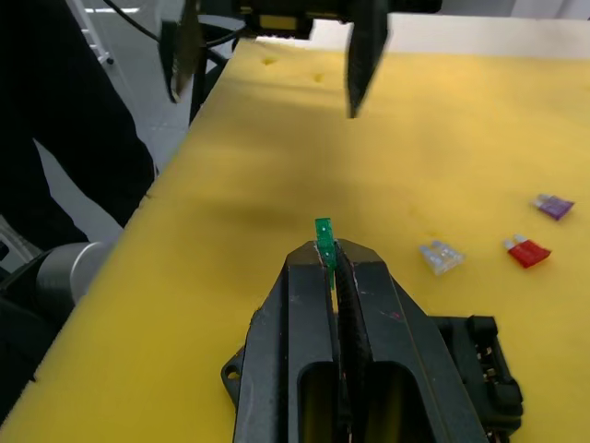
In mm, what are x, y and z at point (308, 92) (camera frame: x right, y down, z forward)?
(12, -113, 325)

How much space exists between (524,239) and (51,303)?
38.2 centimetres

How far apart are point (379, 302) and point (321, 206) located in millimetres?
153

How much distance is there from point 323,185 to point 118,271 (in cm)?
13.0

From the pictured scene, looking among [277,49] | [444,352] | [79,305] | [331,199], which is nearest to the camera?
[444,352]

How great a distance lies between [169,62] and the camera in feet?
0.474

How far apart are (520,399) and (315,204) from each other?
0.454 ft

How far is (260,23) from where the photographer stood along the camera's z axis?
191 millimetres

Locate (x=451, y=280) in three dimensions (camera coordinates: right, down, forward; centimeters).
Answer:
(8.1, 3.2, 18.5)

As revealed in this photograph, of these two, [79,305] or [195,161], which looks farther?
[195,161]

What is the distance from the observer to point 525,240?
0.667 ft

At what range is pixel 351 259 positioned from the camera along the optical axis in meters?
0.080

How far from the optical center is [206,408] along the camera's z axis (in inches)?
5.50

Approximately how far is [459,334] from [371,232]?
0.271 ft

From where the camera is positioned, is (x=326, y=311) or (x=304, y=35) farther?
(x=304, y=35)

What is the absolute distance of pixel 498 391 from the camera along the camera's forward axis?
0.120 metres

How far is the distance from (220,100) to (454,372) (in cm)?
29.9

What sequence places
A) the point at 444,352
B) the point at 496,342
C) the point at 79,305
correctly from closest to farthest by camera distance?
the point at 444,352, the point at 496,342, the point at 79,305

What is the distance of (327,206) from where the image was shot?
0.724 ft

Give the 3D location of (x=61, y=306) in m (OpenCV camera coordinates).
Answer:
(-0.215, 0.081, 0.328)

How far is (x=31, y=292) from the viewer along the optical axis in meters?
0.331

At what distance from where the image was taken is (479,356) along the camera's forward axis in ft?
0.433

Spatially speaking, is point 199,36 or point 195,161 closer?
point 199,36
